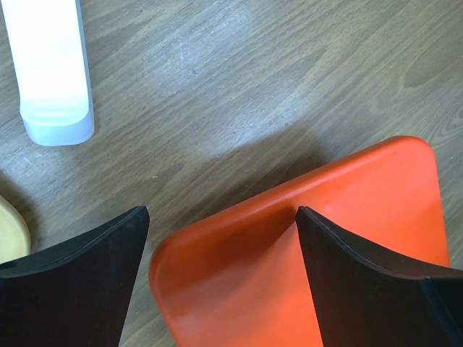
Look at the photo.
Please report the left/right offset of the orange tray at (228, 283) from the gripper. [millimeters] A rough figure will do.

Right: 4mm

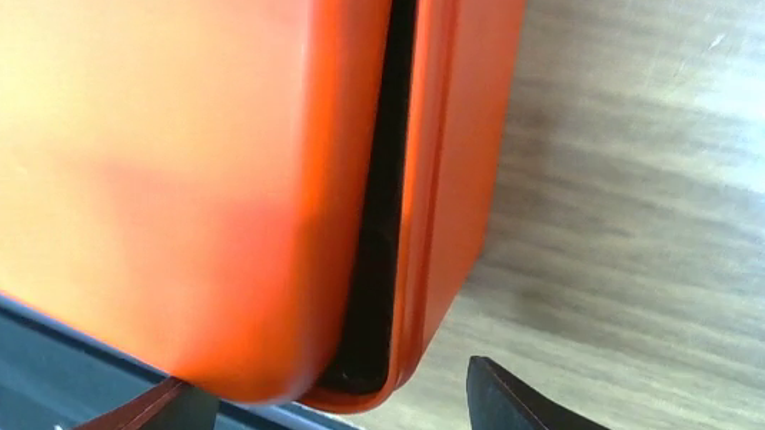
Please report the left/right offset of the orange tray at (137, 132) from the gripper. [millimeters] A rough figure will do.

Left: 30mm

